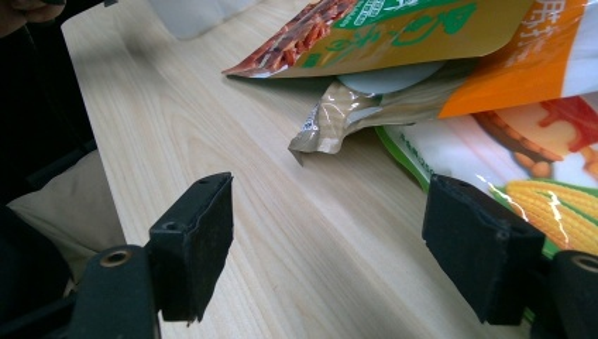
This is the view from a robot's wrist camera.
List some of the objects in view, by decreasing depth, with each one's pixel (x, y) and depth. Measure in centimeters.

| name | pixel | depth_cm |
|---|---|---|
| beige foil packet | [342, 110] | 18.1 |
| orange white food bag | [552, 54] | 11.0 |
| orange white food bag | [539, 160] | 10.6 |

